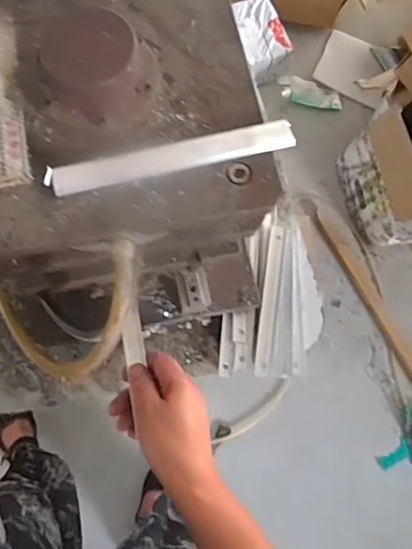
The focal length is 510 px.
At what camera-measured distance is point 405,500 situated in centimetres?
145.6

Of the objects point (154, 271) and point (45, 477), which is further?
point (45, 477)

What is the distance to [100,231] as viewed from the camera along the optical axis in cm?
32.6

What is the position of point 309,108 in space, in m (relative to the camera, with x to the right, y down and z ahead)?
(0.337, -0.549, 1.644)

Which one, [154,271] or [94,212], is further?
[154,271]

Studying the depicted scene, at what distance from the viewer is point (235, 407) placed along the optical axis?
4.728 feet

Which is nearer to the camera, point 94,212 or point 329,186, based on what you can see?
point 94,212

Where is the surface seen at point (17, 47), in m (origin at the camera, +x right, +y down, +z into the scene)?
(-0.137, -0.166, 0.339)

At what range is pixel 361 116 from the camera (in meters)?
1.676

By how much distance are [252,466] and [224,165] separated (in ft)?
4.726

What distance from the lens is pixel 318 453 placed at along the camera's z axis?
1.567 meters

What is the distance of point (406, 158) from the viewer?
128.6cm

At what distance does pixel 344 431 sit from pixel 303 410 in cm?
11.8

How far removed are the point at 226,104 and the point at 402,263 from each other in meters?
1.404

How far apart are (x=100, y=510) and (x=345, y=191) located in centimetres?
110.3

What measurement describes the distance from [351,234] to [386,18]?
0.727m

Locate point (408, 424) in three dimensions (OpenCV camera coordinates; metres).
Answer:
(0.517, 0.369, 1.476)

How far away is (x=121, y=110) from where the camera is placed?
32.3 cm

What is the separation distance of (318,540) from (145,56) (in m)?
1.515

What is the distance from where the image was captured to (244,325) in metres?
0.587

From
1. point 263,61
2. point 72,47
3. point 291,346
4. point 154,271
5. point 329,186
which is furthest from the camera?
point 329,186

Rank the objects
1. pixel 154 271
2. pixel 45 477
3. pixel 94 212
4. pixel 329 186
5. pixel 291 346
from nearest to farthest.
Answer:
pixel 94 212, pixel 154 271, pixel 291 346, pixel 45 477, pixel 329 186

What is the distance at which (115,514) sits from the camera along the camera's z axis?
4.199ft
